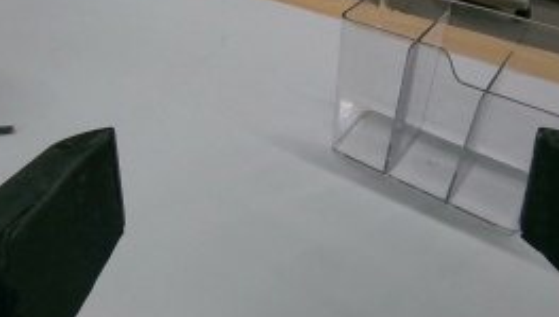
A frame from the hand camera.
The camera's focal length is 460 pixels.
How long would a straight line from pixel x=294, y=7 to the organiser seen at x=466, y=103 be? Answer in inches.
11.5 in
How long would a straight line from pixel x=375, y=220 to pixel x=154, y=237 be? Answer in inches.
5.0 in
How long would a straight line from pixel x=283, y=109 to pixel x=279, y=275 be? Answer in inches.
5.6 in
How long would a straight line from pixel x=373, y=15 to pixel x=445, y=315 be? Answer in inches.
6.7 in
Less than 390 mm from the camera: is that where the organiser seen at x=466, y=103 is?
yep
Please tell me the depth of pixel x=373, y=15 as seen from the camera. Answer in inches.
10.8 in
